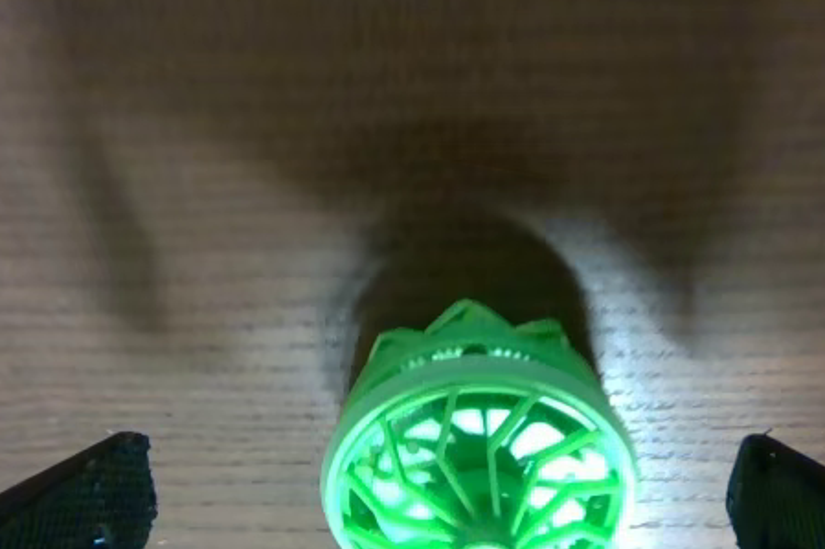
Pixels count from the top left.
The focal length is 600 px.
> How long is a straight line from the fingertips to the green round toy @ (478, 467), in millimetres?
approx 10 millimetres
